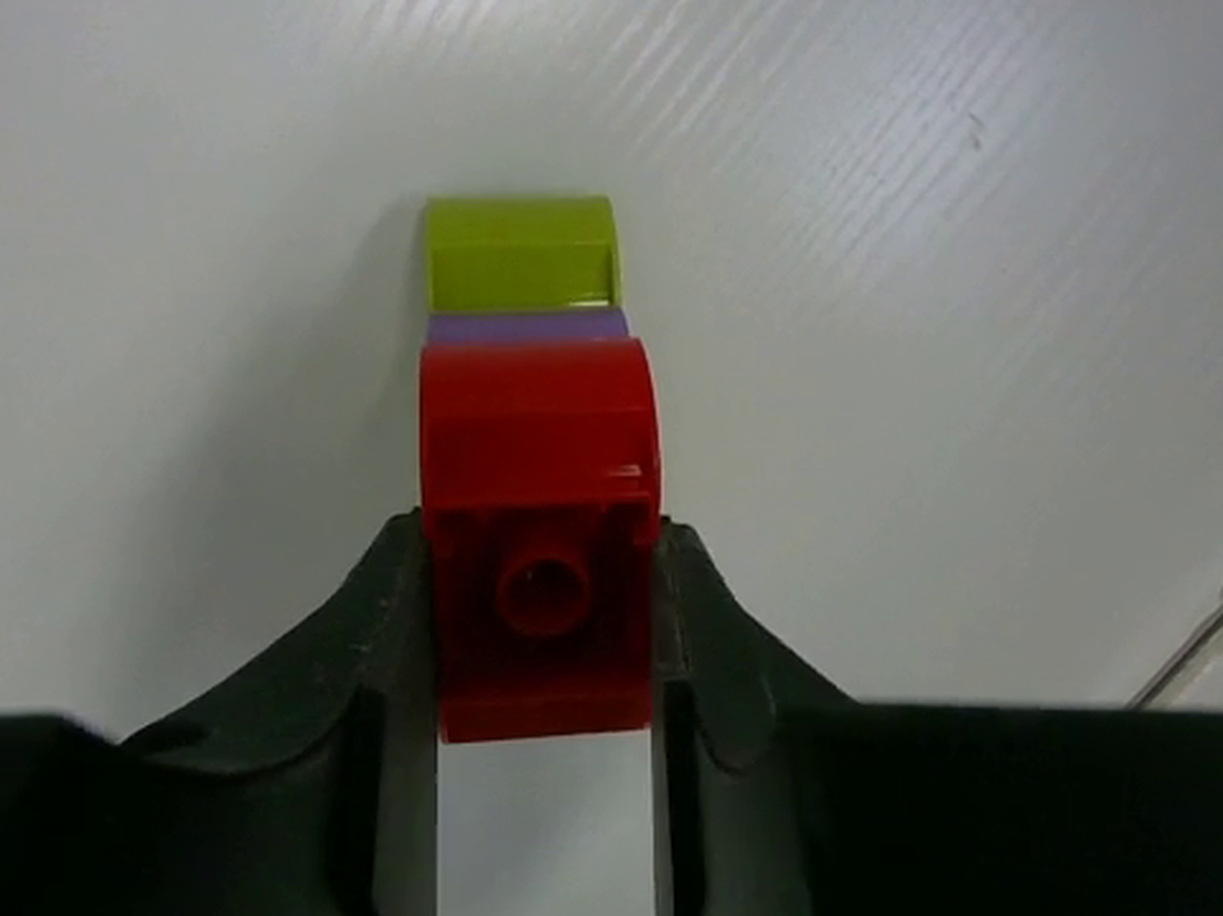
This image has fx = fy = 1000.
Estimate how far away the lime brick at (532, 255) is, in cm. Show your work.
Actual size ≈ 3.1 cm
Opposite edges: (428, 255), (619, 255)
Apparent size = 619 - 428 = 191 px
Distance = focal length * actual size / apparent size = 1000 * 3.1 / 191 = 16.2 cm
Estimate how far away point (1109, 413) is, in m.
0.207
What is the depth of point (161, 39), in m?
0.160
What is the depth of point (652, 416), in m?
0.134
